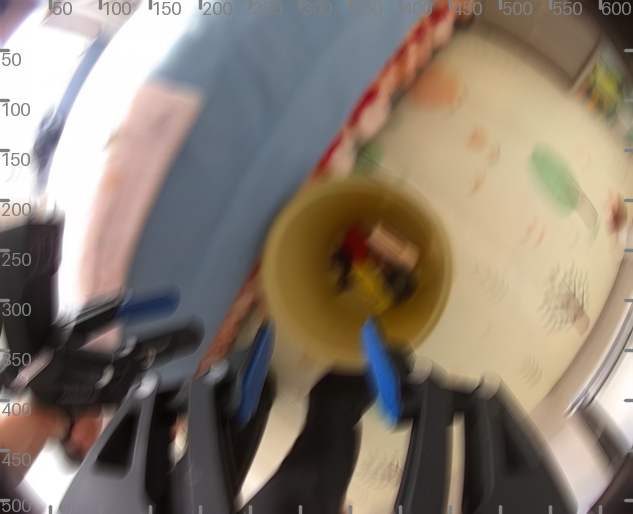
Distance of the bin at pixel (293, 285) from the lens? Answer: Its depth is about 0.451 metres.
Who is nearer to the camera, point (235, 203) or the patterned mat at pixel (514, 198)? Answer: Point (235, 203), it seems.
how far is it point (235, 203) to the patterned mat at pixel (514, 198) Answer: It's about 0.629 metres.
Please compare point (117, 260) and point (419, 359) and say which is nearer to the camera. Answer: Closer: point (117, 260)
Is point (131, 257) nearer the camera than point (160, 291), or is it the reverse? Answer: point (131, 257)
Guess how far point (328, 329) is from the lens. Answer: The depth is 0.447 metres.
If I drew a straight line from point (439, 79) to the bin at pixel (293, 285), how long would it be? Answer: The distance is about 0.706 metres.
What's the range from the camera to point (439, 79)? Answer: Looks like 0.478 metres.
